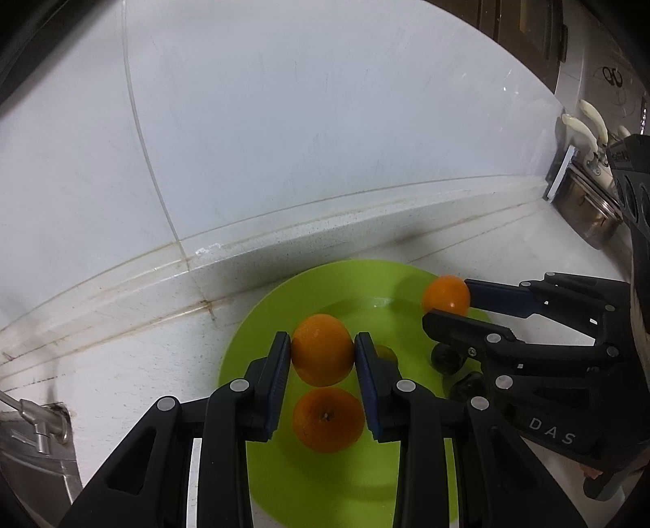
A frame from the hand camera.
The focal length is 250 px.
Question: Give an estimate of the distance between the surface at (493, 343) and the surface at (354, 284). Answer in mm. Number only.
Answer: 127

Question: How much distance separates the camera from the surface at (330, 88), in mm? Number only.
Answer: 129

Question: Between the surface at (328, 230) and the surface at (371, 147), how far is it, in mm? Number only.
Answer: 78

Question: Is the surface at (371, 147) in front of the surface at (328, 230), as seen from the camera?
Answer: yes

